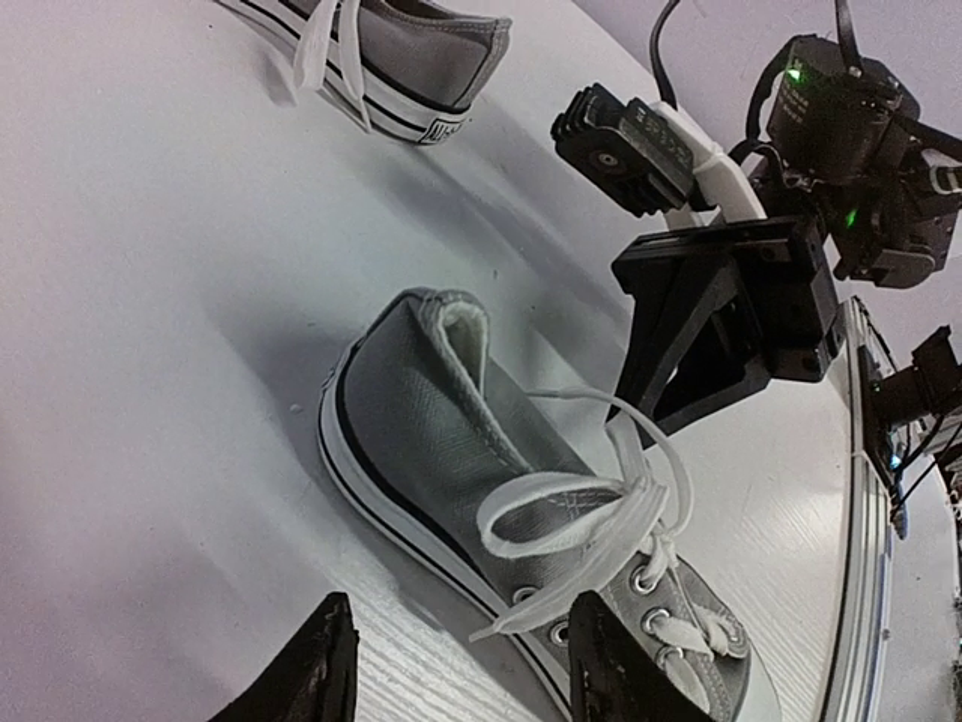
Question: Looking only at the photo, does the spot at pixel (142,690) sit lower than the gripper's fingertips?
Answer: yes

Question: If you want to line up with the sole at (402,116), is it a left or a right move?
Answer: left

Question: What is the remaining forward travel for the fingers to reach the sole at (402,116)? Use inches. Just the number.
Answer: 7.8

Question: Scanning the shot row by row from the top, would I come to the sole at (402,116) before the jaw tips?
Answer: yes

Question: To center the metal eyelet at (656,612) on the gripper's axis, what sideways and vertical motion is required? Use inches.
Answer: right 2.3, down 1.9

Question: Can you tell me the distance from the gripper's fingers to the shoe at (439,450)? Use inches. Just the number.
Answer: 1.7

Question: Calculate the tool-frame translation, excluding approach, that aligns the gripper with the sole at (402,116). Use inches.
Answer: left 1.3, up 3.6

